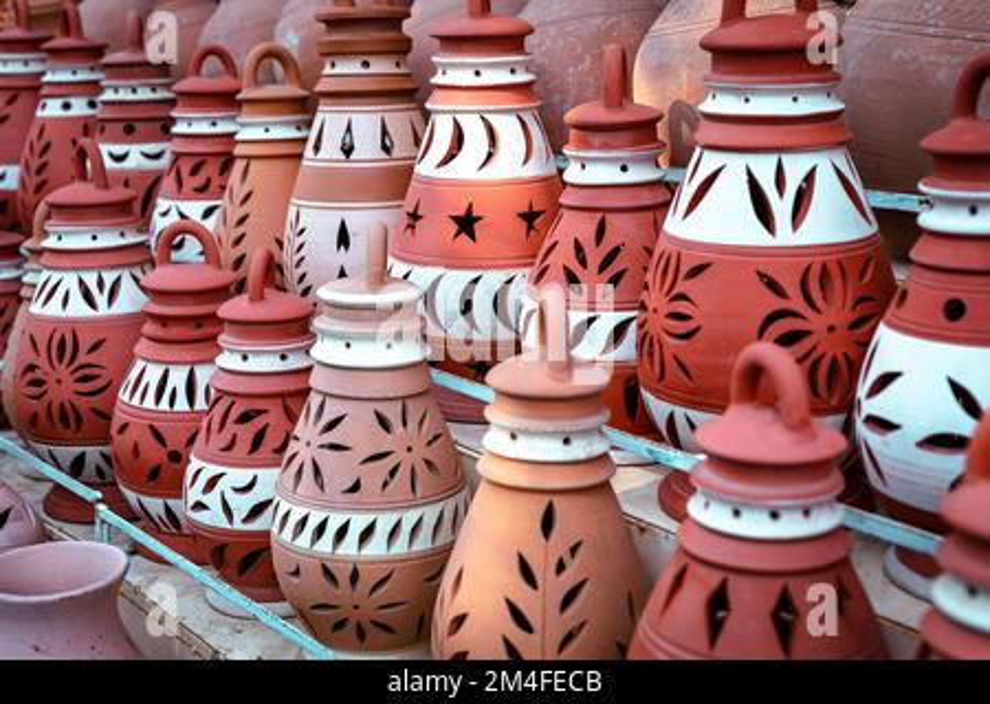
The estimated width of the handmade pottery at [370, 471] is 0.16 m.
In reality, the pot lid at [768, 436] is 0.12 m wide.
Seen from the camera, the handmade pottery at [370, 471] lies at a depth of 1.91 m.
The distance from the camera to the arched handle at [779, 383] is 1.50 m.
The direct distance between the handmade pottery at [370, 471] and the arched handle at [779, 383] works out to 0.52 m.
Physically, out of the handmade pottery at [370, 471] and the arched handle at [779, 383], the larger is the handmade pottery.
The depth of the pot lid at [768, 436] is 1.51 m.
